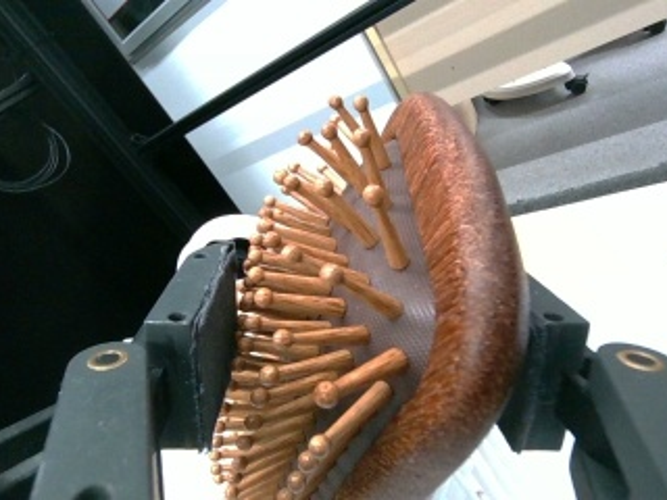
Does the hairbrush at <384, 313> appear deeper in the image than the spot at <595, 323>?
Options: No | Yes
=> No
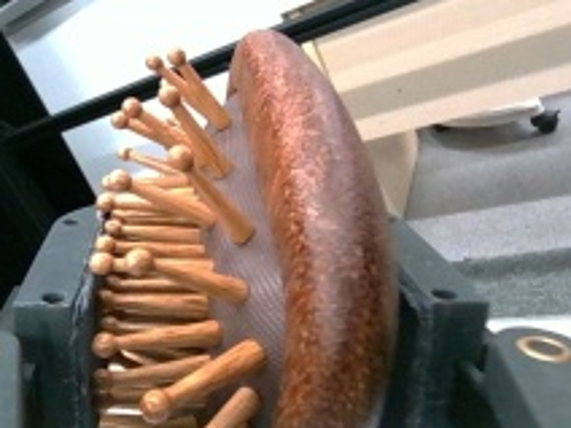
Does the hairbrush at <311, 283> appear deeper in the image than the spot at <418, 168>?
Options: Yes | No
=> No
